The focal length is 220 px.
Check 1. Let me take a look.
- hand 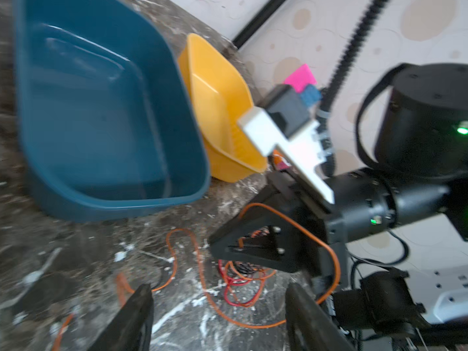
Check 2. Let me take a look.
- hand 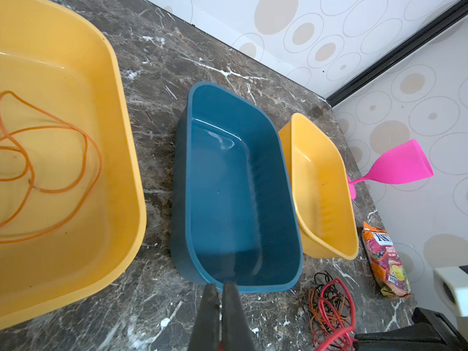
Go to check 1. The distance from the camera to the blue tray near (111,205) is 0.145 m.
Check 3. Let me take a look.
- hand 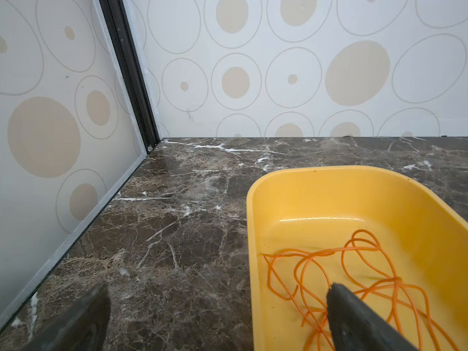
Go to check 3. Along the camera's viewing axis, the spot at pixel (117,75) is 0.430 m out.
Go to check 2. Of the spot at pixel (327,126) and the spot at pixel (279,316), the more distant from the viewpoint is the spot at pixel (327,126).
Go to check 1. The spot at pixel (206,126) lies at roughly 0.396 m from the camera.
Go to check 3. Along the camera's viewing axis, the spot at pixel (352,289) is 0.205 m out.
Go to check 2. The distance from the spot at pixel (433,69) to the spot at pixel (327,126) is 0.312 m.
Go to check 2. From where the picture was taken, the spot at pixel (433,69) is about 0.656 m away.
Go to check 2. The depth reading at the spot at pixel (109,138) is 0.215 m.
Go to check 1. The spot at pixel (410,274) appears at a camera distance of 0.389 m.
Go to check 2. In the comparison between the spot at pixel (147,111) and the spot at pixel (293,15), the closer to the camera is the spot at pixel (147,111).
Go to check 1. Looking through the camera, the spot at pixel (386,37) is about 0.611 m away.
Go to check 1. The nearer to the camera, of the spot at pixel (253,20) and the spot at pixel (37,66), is the spot at pixel (37,66).
